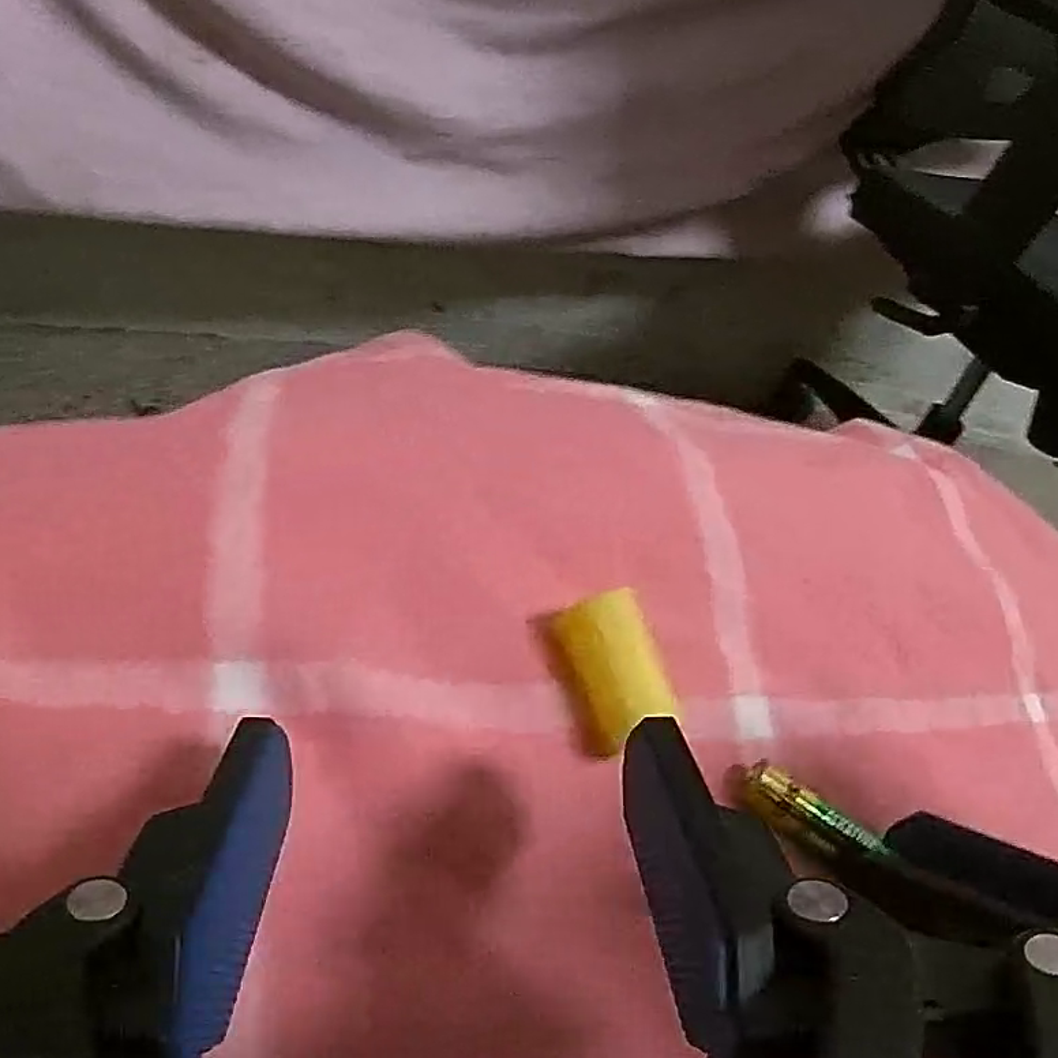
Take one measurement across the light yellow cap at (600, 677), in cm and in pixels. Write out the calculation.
Physical size ≈ 1.9 cm
Edge pixels: (565, 692), (659, 653)
Size in the image = √((659 − 565)² + (692 − 653)²) = 102 px
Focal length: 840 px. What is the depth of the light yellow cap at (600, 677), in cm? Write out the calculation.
Distance from the camera = focal length × physical size ÷ size in the image = 840 × 1.9 ÷ 102 = 15.6 cm
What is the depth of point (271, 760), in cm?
11.0
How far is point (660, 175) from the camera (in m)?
0.86
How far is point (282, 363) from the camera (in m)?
1.02
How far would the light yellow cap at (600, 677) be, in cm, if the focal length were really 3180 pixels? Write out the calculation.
Distance from the camera = focal length × physical size ÷ size in the image = 3180 × 1.9 ÷ 102 = 59.2 cm
